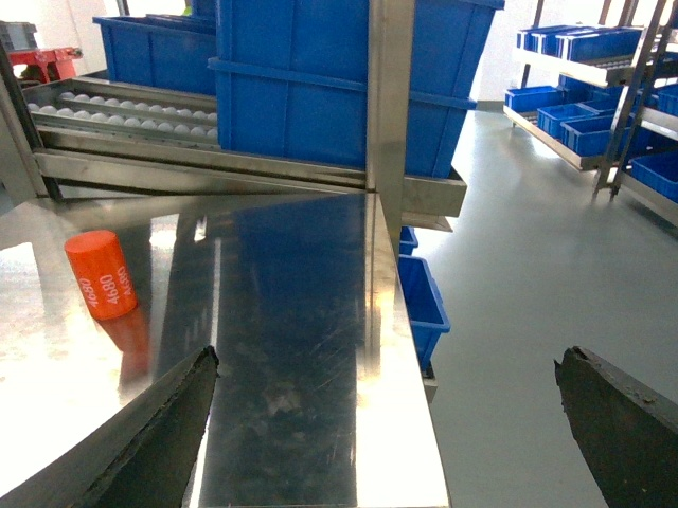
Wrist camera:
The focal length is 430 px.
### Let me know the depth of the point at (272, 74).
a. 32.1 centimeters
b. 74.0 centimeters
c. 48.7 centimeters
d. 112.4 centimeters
b. 74.0 centimeters

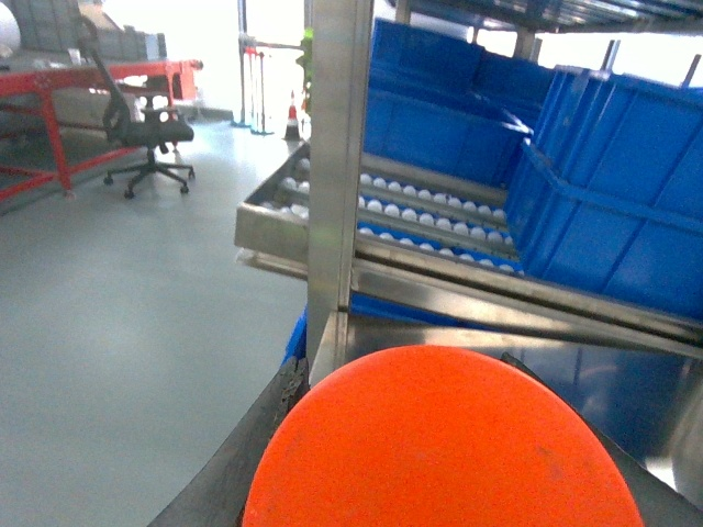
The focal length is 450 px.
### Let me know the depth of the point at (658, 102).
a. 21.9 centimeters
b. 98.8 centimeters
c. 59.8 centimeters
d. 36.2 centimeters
c. 59.8 centimeters

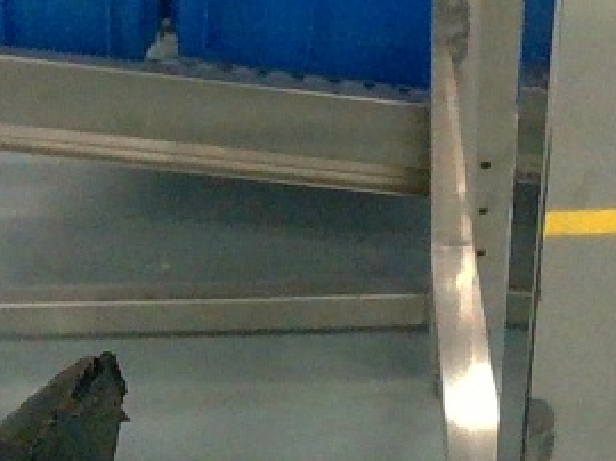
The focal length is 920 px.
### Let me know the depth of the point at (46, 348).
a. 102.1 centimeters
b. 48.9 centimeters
a. 102.1 centimeters

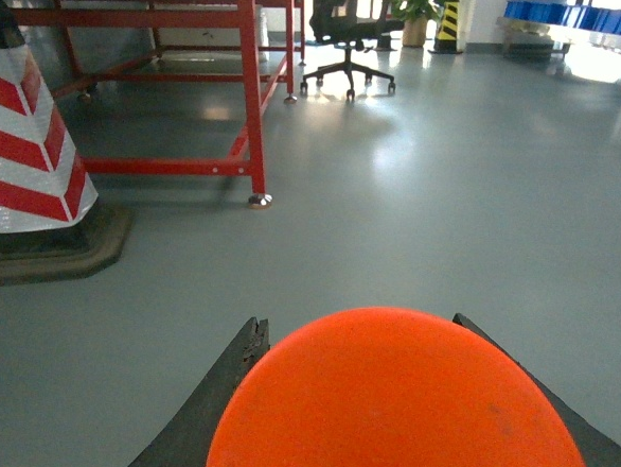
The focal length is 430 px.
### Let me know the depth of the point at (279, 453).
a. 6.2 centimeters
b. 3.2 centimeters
a. 6.2 centimeters

